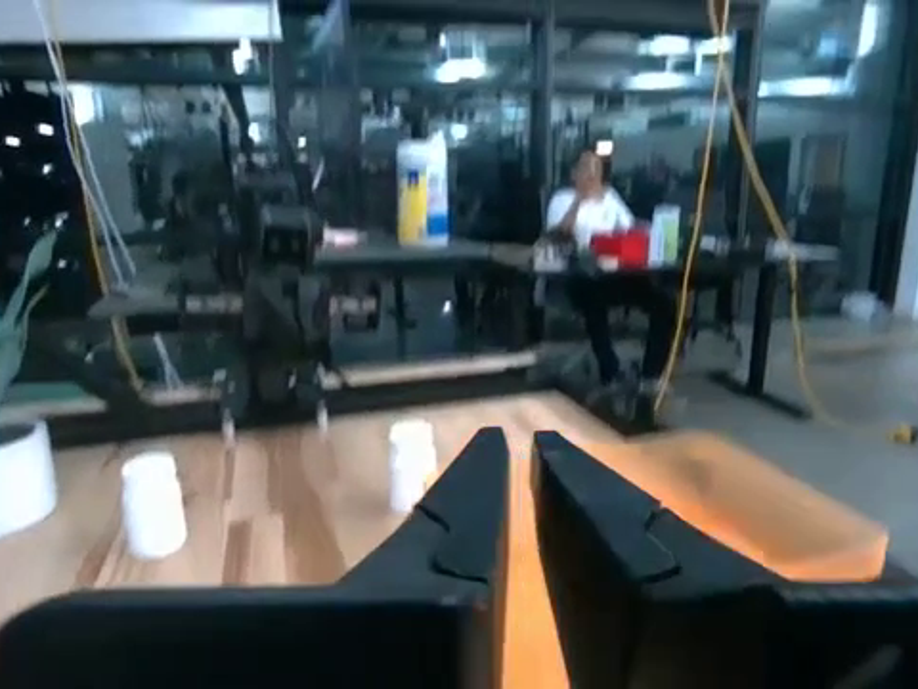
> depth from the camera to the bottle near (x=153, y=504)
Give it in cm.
47.1
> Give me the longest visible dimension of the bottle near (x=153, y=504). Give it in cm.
8.0
